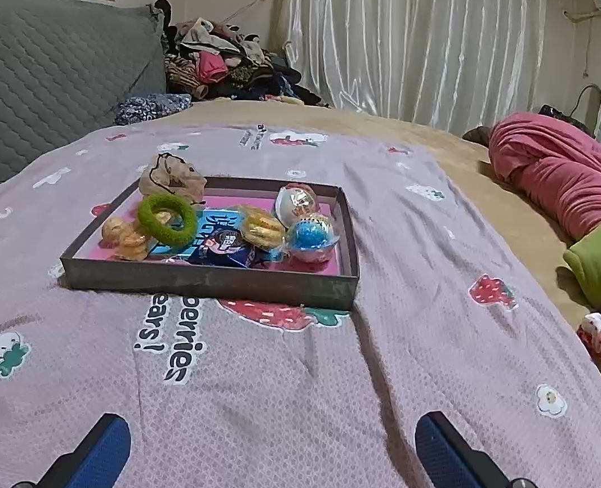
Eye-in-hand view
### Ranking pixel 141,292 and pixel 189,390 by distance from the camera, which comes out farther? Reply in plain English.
Pixel 141,292 is farther.

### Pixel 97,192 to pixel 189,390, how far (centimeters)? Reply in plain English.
Close to 43.8 cm.

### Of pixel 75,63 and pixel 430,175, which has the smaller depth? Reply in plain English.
Pixel 430,175 is closer.

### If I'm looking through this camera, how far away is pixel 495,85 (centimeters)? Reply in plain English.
It's roughly 236.8 cm from the lens.

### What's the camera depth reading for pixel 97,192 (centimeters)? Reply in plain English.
Around 50.2 cm.

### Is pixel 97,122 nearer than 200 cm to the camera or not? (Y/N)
Y

